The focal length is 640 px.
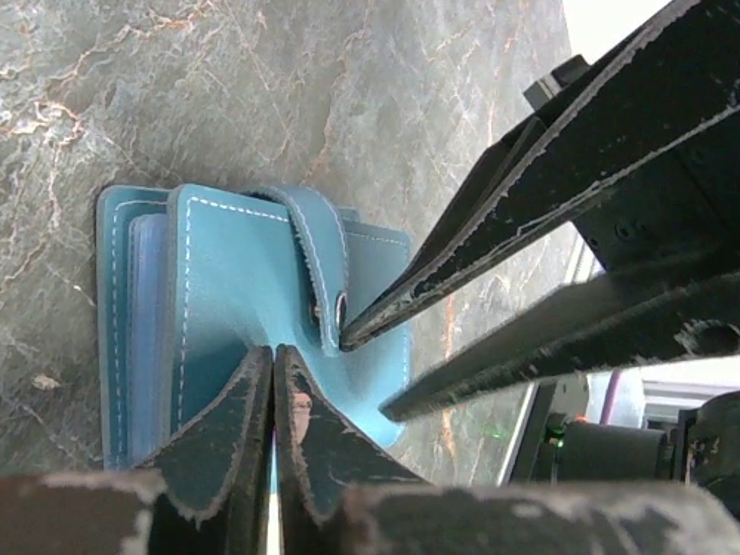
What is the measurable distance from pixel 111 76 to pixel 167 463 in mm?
95

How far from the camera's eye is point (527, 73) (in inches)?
15.98

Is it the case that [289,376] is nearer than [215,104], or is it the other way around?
[289,376]

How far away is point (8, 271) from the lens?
0.11 metres

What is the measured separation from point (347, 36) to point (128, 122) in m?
0.11

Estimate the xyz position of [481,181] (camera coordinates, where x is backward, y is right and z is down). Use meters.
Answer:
(-0.197, 0.032, -0.029)

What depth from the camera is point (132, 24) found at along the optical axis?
14.1 centimetres

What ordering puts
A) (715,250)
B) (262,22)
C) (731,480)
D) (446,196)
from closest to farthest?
(715,250)
(262,22)
(446,196)
(731,480)

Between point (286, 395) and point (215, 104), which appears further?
point (215, 104)

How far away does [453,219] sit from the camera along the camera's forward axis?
0.634 feet

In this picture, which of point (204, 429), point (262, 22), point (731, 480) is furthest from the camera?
point (731, 480)

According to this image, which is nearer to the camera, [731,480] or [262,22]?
[262,22]

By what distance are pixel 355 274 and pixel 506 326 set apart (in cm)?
4.3

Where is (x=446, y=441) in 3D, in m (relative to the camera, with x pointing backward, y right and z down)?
(-0.290, 0.032, 0.073)

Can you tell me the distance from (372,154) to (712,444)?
0.767ft

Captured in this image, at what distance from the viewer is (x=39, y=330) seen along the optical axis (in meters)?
0.12

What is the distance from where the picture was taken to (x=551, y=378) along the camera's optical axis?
15.6 centimetres

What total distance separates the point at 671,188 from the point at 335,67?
0.364 ft

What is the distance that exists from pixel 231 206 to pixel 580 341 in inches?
3.27

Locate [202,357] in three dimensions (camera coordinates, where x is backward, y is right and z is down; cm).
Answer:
(-13.2, -3.6, 1.7)

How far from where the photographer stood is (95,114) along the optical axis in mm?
132

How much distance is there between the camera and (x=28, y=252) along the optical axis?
0.12 m

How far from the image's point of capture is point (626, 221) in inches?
6.97
